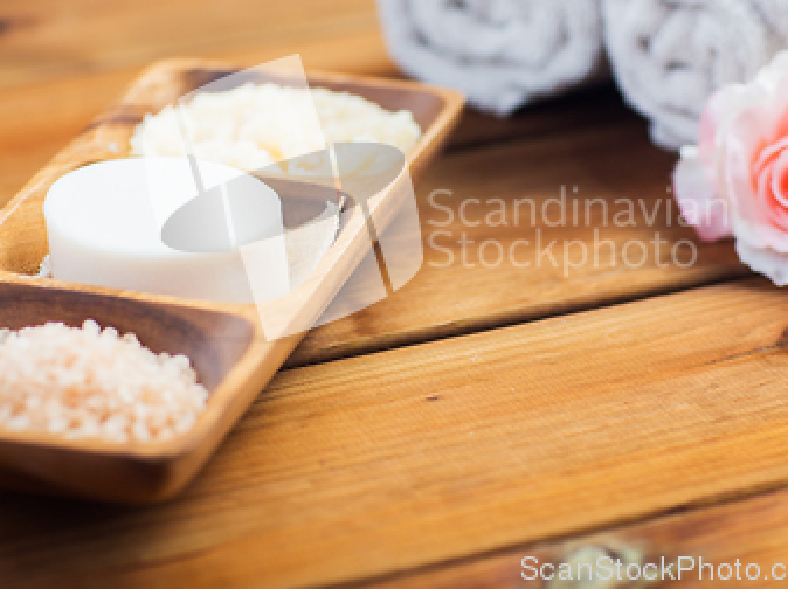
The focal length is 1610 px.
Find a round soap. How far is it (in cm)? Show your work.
Position in the image: (134, 230)
Edge pixels: (45, 213), (284, 248)
Size in the image = √((284 - 45)² + (248 - 213)²) = 242 px
Actual size ≈ 6.7 cm
Depth = focal length · actual size / size in the image = 1610 · 6.7 / 242 = 44.6 cm
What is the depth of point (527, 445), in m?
0.427
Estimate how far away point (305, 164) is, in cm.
49.9
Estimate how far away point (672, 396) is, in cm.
44.4
